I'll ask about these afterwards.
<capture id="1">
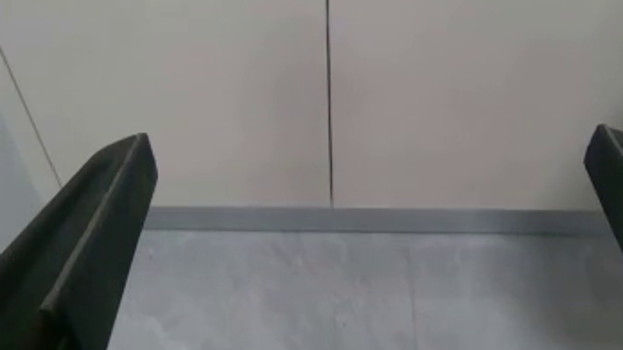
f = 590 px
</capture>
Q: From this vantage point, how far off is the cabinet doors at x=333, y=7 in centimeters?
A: 61.5 cm
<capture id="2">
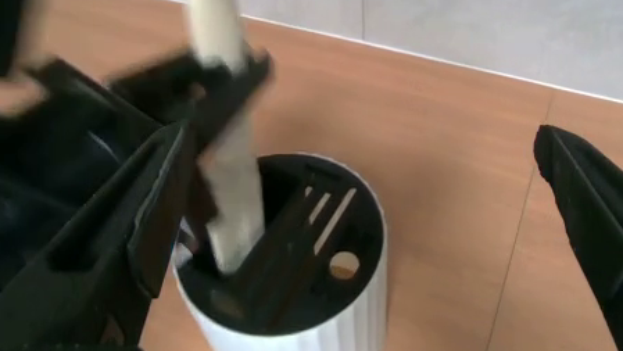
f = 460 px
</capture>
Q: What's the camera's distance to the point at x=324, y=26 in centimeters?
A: 72.0 cm
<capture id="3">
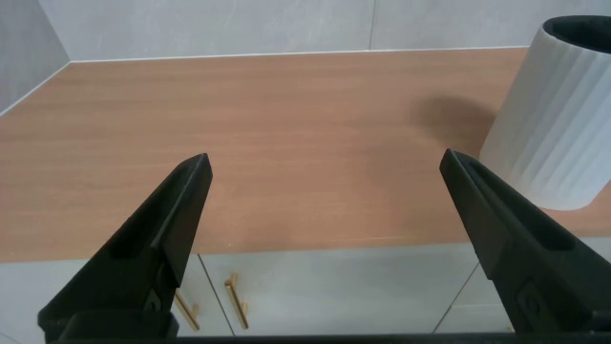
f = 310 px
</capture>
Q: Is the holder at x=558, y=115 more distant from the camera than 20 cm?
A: Yes
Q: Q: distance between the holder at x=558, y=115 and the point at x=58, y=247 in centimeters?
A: 55.1 cm
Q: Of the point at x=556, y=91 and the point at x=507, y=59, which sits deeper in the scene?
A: The point at x=507, y=59
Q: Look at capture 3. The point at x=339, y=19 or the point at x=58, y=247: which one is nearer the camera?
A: The point at x=58, y=247
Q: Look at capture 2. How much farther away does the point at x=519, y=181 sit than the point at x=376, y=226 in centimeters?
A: 16.6 cm
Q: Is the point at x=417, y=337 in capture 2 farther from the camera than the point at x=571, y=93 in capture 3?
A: Yes
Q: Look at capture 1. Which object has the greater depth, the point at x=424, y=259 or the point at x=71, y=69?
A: The point at x=424, y=259
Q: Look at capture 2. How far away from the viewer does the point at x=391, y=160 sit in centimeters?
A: 56.4 cm
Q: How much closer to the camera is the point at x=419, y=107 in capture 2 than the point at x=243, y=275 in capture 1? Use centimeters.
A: 28.0 cm
